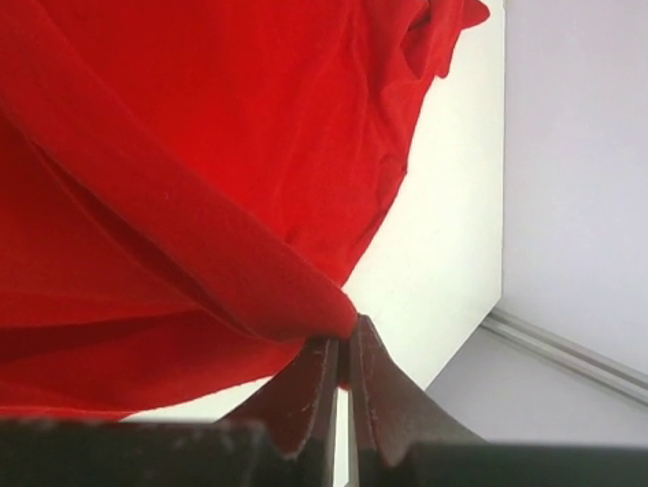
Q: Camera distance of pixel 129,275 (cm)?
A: 24.4
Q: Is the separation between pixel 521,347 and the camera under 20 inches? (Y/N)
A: N
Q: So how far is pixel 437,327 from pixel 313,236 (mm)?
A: 280
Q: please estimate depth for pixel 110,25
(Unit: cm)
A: 24.0
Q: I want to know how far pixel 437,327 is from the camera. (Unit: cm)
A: 60.4
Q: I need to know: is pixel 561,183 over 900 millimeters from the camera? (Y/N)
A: N
